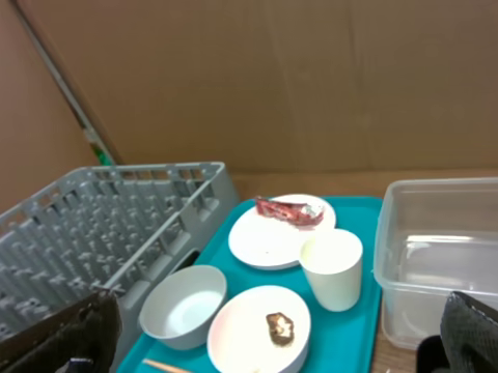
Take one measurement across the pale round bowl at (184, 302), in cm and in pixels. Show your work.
True span ≈ 12.1 cm
Edges: (165, 343), (201, 265)
Apparent span = √((201 - 165)² + (343 - 265)²) = 86 px
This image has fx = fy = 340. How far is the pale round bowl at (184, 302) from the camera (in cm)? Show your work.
Depth = focal length · true span / apparent span = 340 · 12.1 / 86 = 47.8 cm
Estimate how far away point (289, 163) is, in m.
0.772
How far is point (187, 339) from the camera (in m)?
0.407
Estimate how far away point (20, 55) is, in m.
0.886
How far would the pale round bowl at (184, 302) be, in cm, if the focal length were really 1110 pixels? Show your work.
Depth = focal length · true span / apparent span = 1110 · 12.1 / 86 = 156.2 cm
